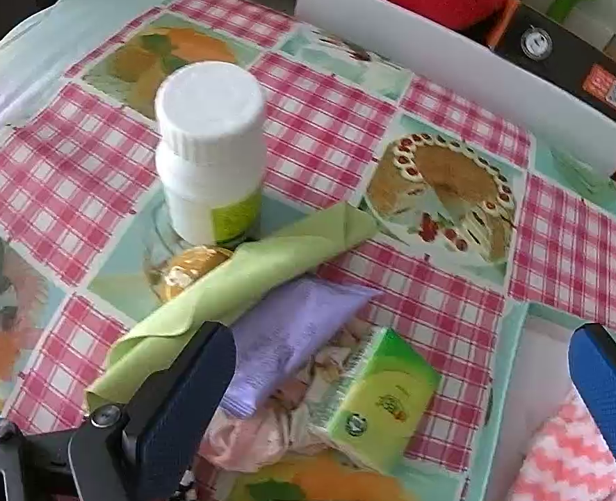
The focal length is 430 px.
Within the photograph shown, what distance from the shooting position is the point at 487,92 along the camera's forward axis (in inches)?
14.96

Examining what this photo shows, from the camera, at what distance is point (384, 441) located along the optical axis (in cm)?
18.8

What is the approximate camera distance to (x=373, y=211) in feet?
0.93

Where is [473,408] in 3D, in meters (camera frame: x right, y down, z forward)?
(0.093, 0.095, 0.227)

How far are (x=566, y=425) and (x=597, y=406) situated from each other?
14.6 centimetres

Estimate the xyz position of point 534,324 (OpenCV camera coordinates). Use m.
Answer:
(0.142, 0.051, 0.243)

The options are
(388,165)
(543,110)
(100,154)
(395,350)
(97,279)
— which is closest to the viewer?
(395,350)

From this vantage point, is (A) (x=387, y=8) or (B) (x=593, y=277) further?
(A) (x=387, y=8)

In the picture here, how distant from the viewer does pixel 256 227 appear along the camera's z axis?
0.877ft

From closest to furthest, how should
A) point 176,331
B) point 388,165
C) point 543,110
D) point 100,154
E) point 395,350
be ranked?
point 176,331
point 395,350
point 100,154
point 388,165
point 543,110

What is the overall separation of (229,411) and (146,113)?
22.0 centimetres

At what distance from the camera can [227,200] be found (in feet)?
0.68

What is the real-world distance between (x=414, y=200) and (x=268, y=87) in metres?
0.15

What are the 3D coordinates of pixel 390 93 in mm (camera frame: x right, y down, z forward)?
(67, -132, 337)

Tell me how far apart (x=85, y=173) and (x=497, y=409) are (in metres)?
0.29

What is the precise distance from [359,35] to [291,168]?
0.679ft

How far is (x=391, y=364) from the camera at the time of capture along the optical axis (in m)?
0.20

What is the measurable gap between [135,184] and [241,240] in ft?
0.28

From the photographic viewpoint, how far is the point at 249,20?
1.171ft

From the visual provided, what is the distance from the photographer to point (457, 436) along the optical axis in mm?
217

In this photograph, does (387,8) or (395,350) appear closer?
(395,350)

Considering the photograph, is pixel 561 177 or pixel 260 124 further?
pixel 561 177

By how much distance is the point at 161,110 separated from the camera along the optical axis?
17.2 centimetres
